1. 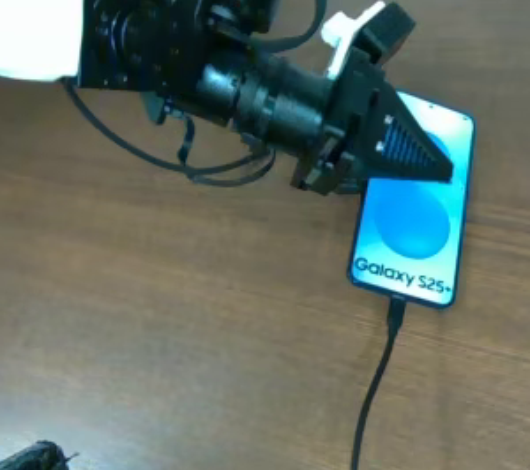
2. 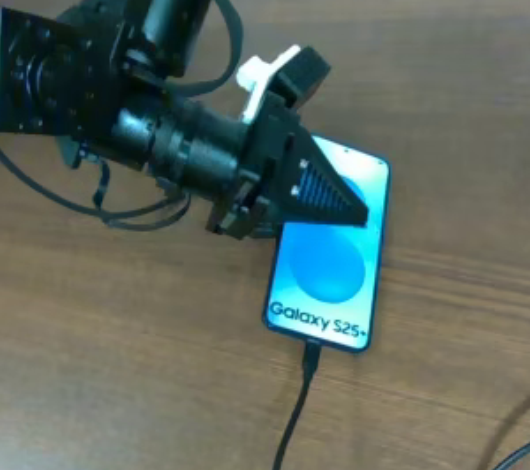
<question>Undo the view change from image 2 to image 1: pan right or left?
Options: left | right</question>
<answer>right</answer>
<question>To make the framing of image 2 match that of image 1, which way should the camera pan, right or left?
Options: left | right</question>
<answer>left</answer>
